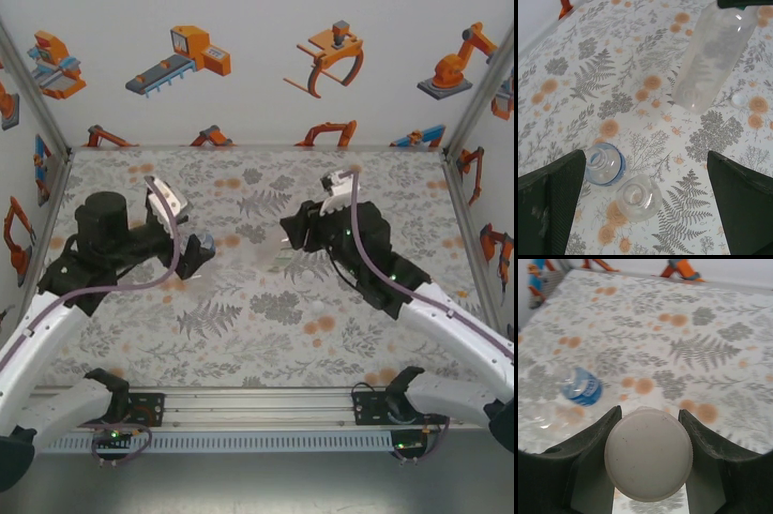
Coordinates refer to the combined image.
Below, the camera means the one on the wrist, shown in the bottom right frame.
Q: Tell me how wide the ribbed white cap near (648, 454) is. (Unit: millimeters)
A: 39 mm.
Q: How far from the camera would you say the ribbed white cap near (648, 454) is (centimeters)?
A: 9.2 cm.
